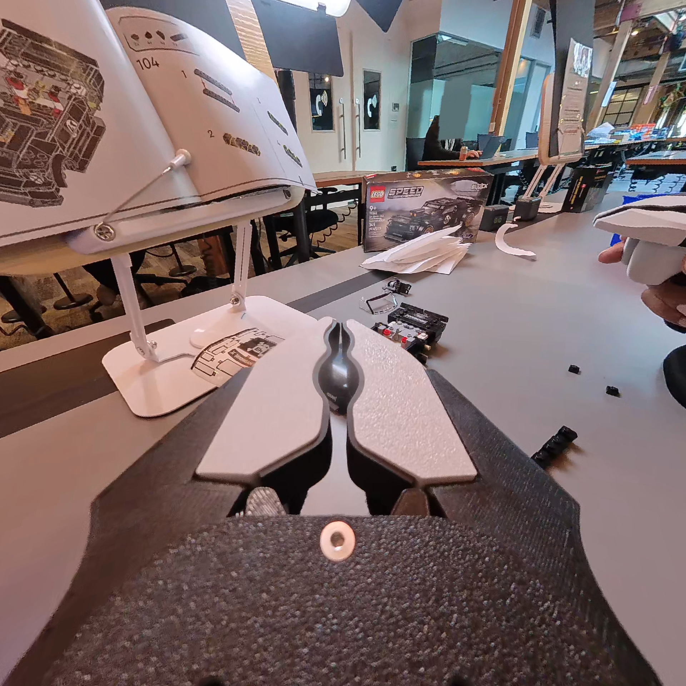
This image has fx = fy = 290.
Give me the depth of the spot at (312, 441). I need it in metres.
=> 0.071
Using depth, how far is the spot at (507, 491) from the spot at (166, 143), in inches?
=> 11.6
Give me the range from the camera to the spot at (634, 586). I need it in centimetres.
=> 15.0
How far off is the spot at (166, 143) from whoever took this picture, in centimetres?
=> 21.9
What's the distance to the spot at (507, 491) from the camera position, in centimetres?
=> 6.1
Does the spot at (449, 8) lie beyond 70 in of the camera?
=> Yep
